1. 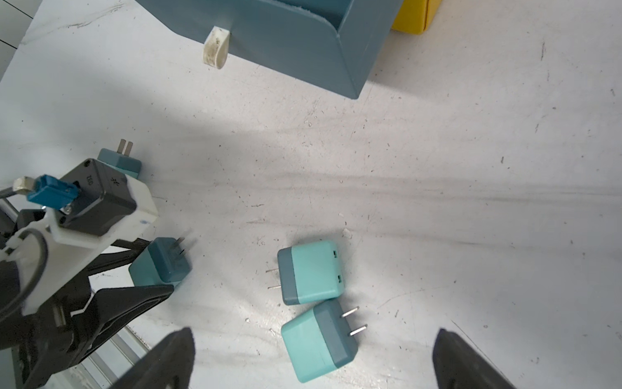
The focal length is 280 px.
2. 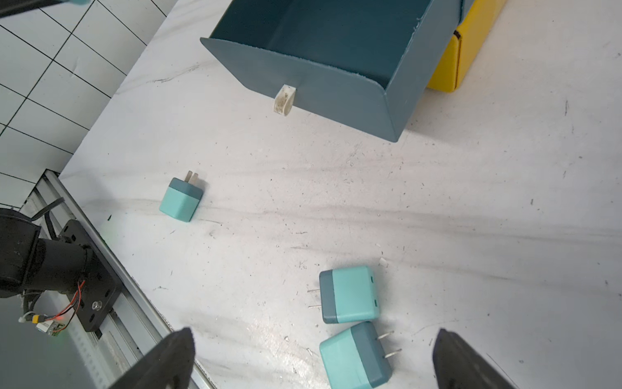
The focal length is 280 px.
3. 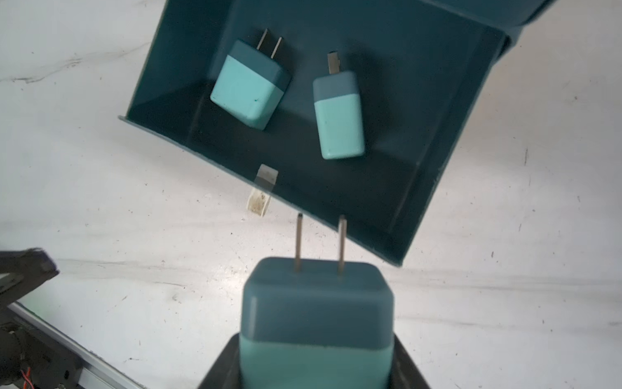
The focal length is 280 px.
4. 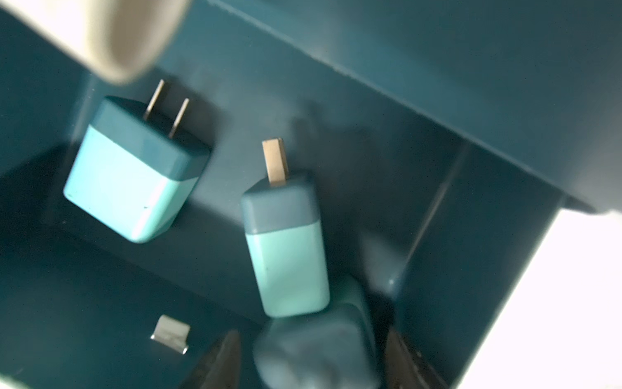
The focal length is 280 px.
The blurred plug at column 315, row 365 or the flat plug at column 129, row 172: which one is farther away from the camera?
The flat plug.
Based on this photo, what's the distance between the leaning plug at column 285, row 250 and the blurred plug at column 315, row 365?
0.043 m.
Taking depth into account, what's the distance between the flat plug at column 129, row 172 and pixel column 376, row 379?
0.136 m.
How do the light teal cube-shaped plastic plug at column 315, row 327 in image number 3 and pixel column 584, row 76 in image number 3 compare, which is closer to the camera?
The light teal cube-shaped plastic plug at column 315, row 327 in image number 3.
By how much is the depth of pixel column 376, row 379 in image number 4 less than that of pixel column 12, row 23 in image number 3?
0.262 m.
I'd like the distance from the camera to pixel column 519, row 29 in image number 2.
0.276 m.
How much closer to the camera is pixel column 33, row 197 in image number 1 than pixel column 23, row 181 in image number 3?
0.205 m.
